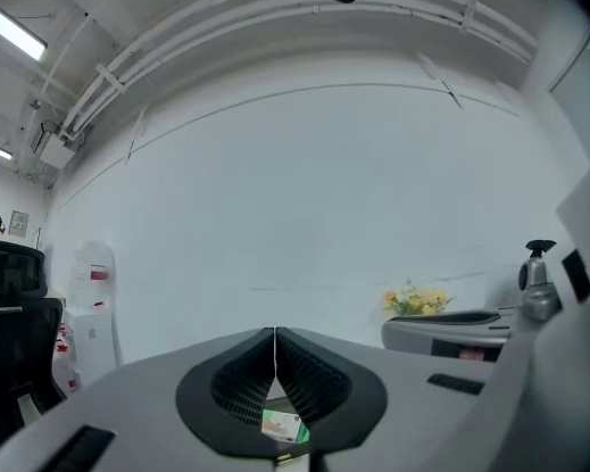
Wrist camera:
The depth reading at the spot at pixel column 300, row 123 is 80.0 cm.
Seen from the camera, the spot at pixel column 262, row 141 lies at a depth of 80.8 cm.
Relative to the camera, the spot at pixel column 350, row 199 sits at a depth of 67.3 cm.
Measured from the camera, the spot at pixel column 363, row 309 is 57.4 cm away.
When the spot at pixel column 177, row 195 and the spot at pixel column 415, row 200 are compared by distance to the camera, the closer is the spot at pixel column 415, row 200.
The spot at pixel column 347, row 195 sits 67.9 cm from the camera.
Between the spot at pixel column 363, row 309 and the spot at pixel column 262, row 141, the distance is 88.1 cm.
